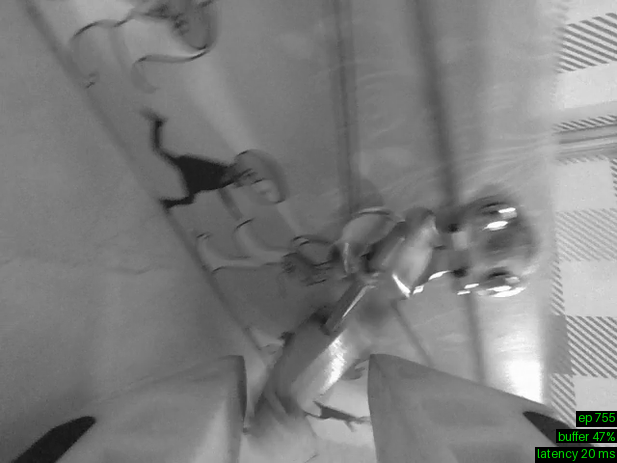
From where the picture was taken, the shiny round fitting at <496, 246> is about 8.3 cm away.
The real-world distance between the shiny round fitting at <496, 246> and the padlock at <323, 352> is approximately 4.8 cm.
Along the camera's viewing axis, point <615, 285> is 57.5 cm out.
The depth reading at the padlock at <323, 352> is 9.5 cm.
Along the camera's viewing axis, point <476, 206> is 8.2 cm out.
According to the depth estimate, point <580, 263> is 60.5 cm from the camera.
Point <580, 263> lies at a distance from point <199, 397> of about 71.2 cm.
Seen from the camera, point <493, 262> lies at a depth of 8.4 cm.
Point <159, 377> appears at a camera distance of 9.4 cm.
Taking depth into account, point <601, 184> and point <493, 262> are 71.6 cm apart.
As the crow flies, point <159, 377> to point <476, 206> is 8.6 cm.
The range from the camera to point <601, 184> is 62.8 cm.
